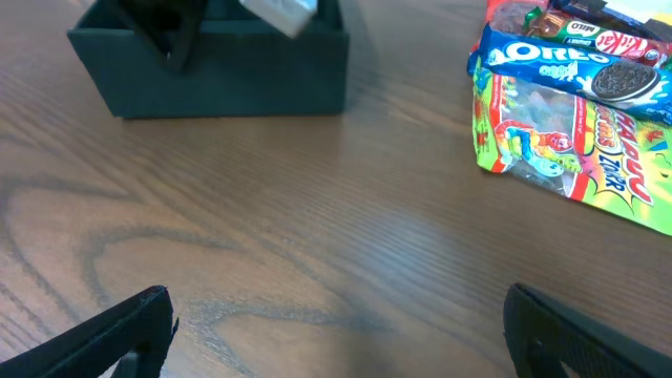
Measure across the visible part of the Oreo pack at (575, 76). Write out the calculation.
Physical size ≈ 4.0 cm
Edges: (571, 93), (583, 51)
Apparent size = √((583 − 571)² + (93 − 51)²) = 44 px
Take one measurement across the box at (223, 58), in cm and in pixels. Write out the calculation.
Physical size ≈ 20.0 cm
Edges: (80, 58), (347, 58)
Apparent size = 347 − 80 = 267 px
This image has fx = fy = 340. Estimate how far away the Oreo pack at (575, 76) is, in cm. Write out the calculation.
Distance = focal length × physical size ÷ apparent size = 340 × 4.0 ÷ 44 = 30.9 cm
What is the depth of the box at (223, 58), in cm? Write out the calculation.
Distance = focal length × physical size ÷ apparent size = 340 × 20.0 ÷ 267 = 25.5 cm
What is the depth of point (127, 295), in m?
0.205
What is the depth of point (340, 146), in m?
0.288
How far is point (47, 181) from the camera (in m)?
0.255
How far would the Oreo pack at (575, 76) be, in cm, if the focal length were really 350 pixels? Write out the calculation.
Distance = focal length × physical size ÷ apparent size = 350 × 4.0 ÷ 44 = 31.8 cm
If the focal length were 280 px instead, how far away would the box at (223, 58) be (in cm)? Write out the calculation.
Distance = focal length × physical size ÷ apparent size = 280 × 20.0 ÷ 267 = 21.0 cm
